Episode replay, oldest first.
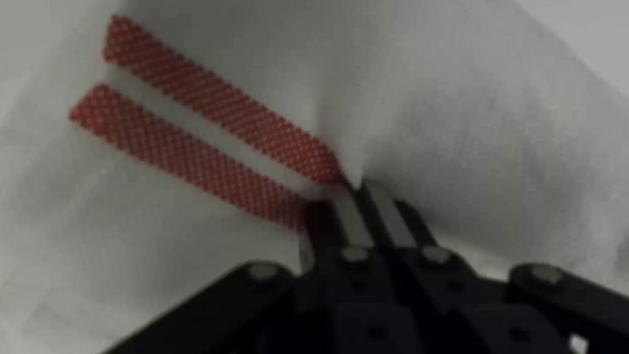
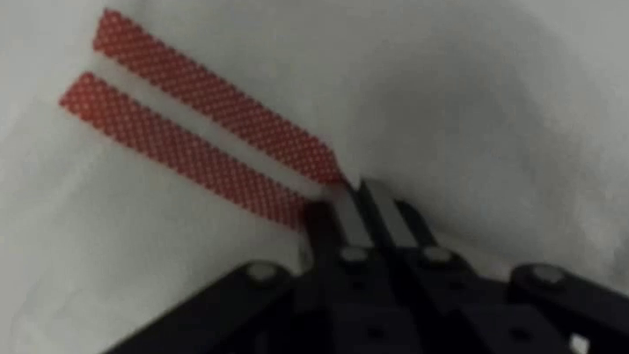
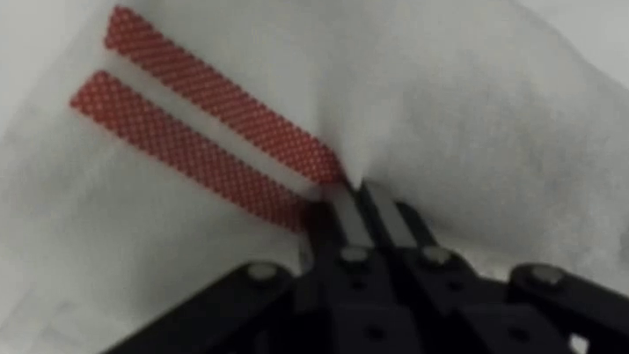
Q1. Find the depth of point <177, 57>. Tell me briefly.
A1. About 0.158m from the camera.

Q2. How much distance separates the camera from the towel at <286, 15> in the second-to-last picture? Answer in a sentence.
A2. It's roughly 0.156m from the lens.

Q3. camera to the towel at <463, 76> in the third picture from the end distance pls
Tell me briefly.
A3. Approximately 0.155m.

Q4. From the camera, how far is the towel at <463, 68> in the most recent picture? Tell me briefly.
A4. Roughly 0.159m from the viewpoint.

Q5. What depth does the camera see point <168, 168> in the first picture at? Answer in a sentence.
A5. Its depth is about 0.162m.

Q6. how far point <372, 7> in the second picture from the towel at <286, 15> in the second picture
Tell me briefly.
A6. Approximately 0.021m.

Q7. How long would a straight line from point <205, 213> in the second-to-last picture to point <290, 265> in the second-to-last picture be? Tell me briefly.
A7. Just about 0.027m.

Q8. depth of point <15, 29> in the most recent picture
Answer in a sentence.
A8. The depth is 0.167m.

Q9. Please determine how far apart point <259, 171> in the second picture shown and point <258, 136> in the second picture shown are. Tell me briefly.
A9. Just about 0.009m.

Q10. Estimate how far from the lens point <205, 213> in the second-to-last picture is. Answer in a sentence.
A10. It's about 0.169m away.

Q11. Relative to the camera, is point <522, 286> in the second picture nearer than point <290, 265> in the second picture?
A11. yep

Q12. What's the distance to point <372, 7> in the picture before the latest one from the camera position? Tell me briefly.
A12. Around 0.154m.

